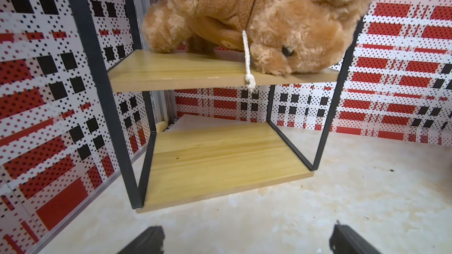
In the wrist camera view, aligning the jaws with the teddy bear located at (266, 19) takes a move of 0.8 in to the right and 3.9 in up.
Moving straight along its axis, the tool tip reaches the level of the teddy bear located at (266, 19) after 6.2 in.
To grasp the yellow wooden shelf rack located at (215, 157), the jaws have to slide left.
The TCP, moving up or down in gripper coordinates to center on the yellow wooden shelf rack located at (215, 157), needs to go 4.4 in down.
